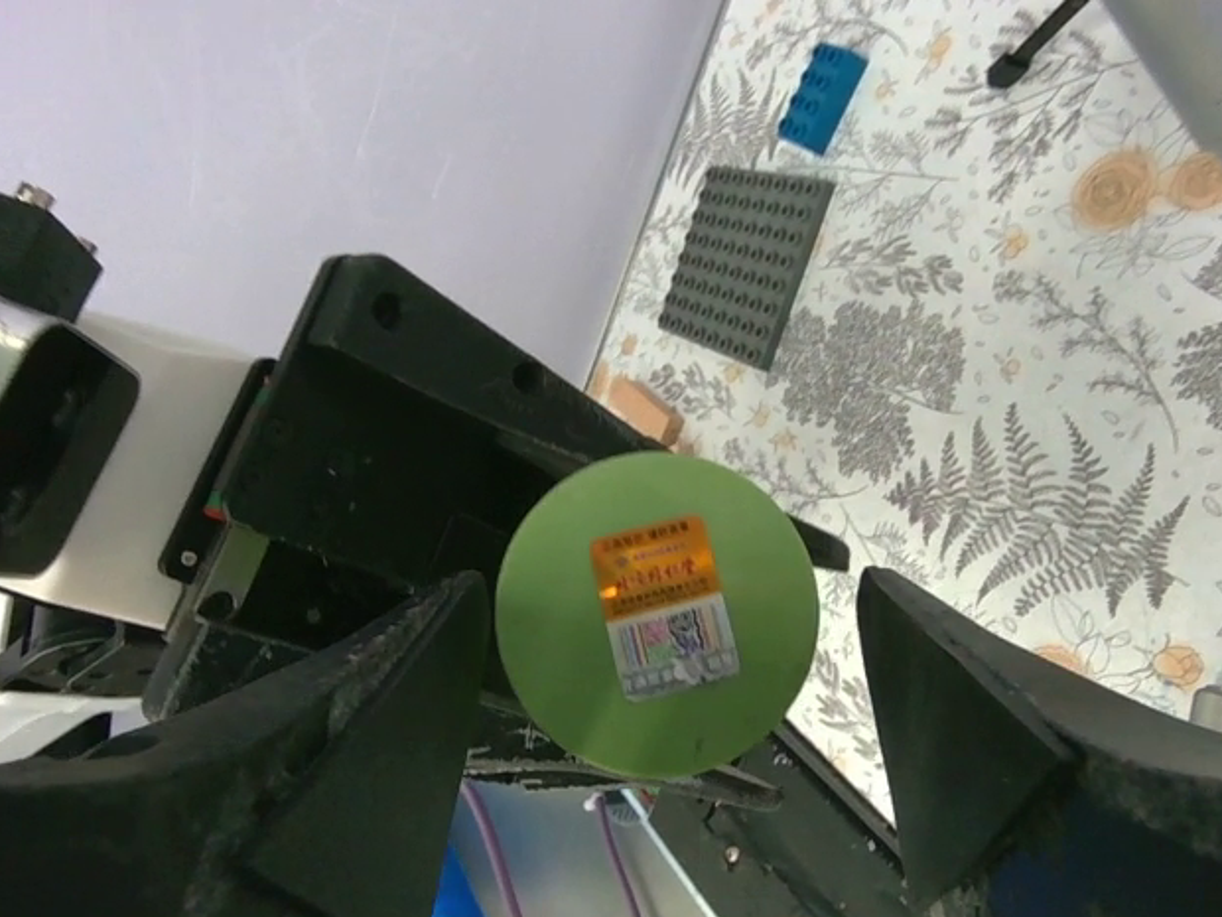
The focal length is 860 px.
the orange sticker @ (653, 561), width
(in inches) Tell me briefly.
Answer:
The orange sticker @ (653, 561) measures 0.5 in across.
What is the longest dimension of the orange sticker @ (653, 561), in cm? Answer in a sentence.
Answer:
Judging from the image, the orange sticker @ (653, 561) is about 1.8 cm long.
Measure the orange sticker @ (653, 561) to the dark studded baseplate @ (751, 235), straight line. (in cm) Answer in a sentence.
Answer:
Measured in 3D, the distance from the orange sticker @ (653, 561) to the dark studded baseplate @ (751, 235) is 50.6 cm.
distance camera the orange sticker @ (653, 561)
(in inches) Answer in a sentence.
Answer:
The camera is separated from the orange sticker @ (653, 561) by 5.0 in.
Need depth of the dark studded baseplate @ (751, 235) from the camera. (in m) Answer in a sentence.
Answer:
The z-distance from the camera to the dark studded baseplate @ (751, 235) is 0.596 m.
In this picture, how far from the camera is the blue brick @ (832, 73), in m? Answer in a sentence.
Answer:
The blue brick @ (832, 73) has a depth from the camera of 0.537 m.
